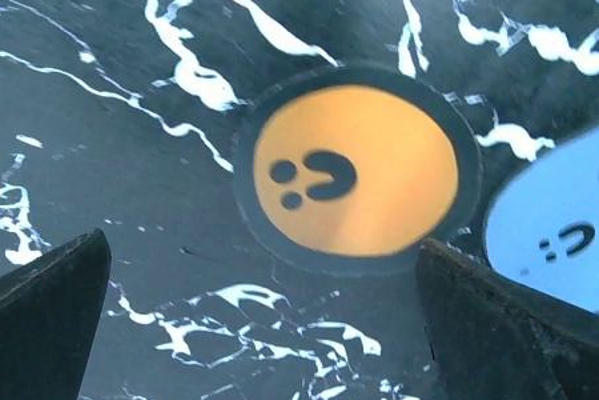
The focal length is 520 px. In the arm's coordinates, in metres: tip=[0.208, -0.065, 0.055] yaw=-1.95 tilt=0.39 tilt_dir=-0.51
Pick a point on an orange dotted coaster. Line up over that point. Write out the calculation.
Orange dotted coaster: pixel (356, 171)
Going straight down, the gripper lands at: (255, 182)
Gap right in the picture: about 0.035 m
Gap up in the picture: about 0.004 m
Picture right, in the arm's axes = (cos(yaw), sin(yaw)) = (cos(-1.95), sin(-1.95)) = (-0.370, -0.929)
Picture up, in the arm's axes = (-sin(yaw), cos(yaw)) = (0.929, -0.370)
Move = gap right * picture right + gap up * picture up = 0.035 * (-0.370, -0.929) + 0.004 * (0.929, -0.370) = (-0.009, -0.034) m
New position = tip + move = (0.208, -0.065) + (-0.009, -0.034) = (0.199, -0.099) m
Distance to move = sqrt((-0.009)^2 + (-0.034)^2) = 0.035 m
Already lined up (within 0.02 m)? 0.035 >= 0.02, so no
